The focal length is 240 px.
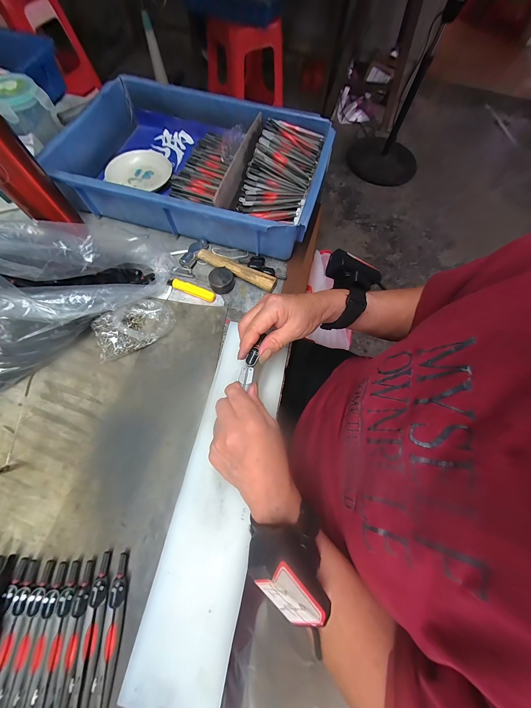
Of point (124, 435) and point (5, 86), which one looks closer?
point (124, 435)

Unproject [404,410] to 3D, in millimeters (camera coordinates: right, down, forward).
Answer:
(117, 48, 205)

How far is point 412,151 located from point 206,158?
1.920 metres

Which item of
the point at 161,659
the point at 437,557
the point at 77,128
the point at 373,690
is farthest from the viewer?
the point at 77,128

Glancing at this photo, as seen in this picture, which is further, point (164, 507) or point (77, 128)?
point (77, 128)

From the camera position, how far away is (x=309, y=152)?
0.457 m

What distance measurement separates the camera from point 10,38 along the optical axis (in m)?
0.540

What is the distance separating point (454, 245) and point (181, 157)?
1468mm

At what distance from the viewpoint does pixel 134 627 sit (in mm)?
245

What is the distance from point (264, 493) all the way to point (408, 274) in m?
1.353

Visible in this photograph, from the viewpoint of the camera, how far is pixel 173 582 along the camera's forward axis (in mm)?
254

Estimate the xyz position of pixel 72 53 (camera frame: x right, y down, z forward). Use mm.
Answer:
(-1118, -1740, 1408)

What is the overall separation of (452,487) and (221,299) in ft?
1.139

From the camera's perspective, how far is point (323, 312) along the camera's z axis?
289 mm

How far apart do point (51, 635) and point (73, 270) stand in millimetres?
405

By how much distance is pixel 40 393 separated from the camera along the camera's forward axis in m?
0.326

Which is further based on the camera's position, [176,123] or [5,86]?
[176,123]

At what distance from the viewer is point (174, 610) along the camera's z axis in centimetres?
24.5

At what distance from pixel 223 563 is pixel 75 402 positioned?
0.885 feet

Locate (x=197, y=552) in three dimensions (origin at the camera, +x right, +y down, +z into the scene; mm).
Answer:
(-74, 217, 265)

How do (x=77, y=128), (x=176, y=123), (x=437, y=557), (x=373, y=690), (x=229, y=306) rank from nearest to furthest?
1. (x=437, y=557)
2. (x=373, y=690)
3. (x=229, y=306)
4. (x=77, y=128)
5. (x=176, y=123)

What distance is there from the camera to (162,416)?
324mm

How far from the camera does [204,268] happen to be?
1.346 ft
